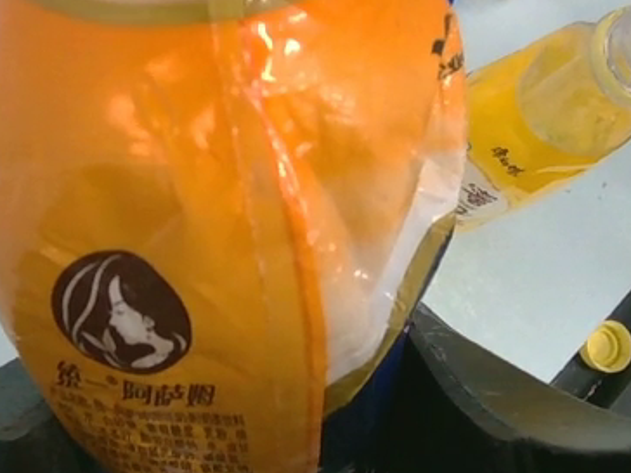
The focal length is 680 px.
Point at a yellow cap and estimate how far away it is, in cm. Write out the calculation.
Pixel: (609, 347)
Edge pixels: (593, 332), (626, 365)
Apparent size = √((626 − 593)² + (365 − 332)²) = 47 px
True size ≈ 2.8 cm
Depth = focal length × true size ÷ apparent size = 680 × 2.8 ÷ 47 = 40.5 cm
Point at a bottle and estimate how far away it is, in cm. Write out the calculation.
Pixel: (564, 101)
Edge pixels: (541, 41), (601, 160)
Apparent size = √((601 − 541)² + (160 − 41)²) = 133 px
True size ≈ 4.5 cm
Depth = focal length × true size ÷ apparent size = 680 × 4.5 ÷ 133 = 23.0 cm
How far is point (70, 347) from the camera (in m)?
0.075
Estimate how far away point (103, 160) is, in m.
0.068
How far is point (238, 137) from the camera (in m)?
0.068
